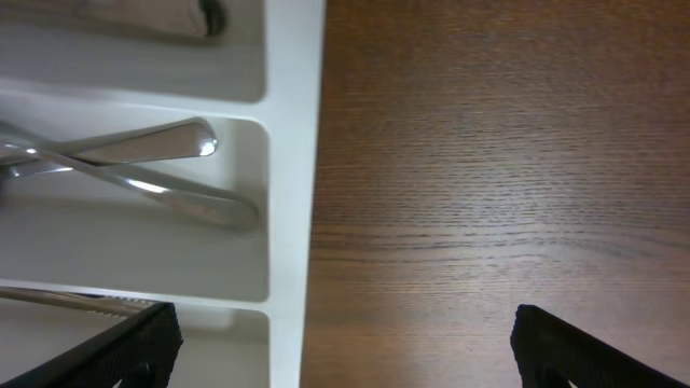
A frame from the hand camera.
Measure the sideways offset of the shiny metal utensil located at (185,140) from the jaws. I need it in m.
Answer: 0.082 m to the left.
What distance along the pointing axis separates the jaws from the shiny metal utensil located at (185,140) (m)?
Answer: 0.104 m.
How big a vertical shift, in the tool frame, aims the gripper at the shiny metal utensil located at (185,140) (m)?
Answer: 0.020 m up.
